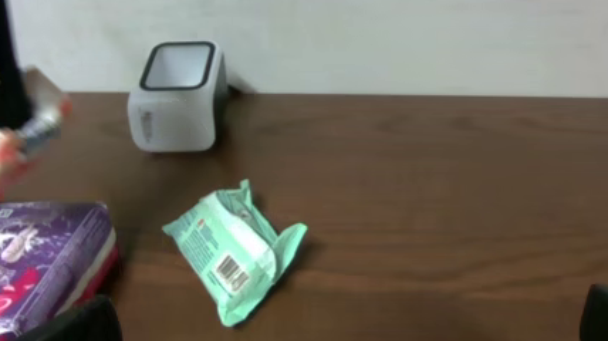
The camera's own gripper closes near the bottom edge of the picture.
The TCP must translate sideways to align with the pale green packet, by sixty-nine millimetres left.
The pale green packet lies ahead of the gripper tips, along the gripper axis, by one hundred eighty-one millimetres.
